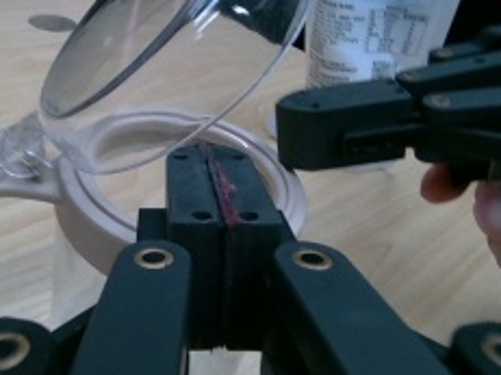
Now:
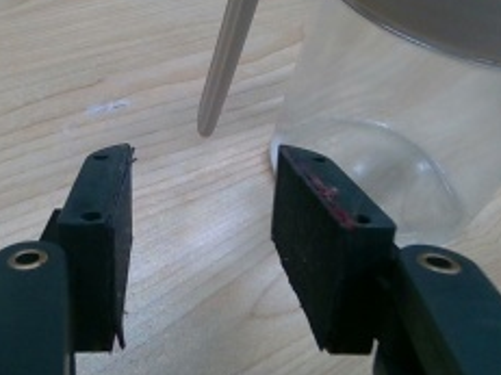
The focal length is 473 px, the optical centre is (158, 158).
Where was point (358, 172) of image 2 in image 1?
hidden
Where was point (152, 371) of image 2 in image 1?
out of view
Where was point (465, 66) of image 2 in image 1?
hidden
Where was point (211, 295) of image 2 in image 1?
out of view
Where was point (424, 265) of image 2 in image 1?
on the gripper
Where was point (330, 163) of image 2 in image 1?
out of view
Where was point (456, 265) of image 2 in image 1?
on the gripper
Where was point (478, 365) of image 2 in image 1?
on the gripper
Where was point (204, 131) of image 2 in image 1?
out of view
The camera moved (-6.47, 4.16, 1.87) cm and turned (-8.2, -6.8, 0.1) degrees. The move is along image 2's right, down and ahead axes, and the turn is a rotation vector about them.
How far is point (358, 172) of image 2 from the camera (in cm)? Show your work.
Match in image 1: hidden, so can't triangulate
Depth ≈ 14.9 cm
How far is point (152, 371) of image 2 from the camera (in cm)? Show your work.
Match in image 1: out of view, so can't triangulate
Depth ≈ 12.6 cm
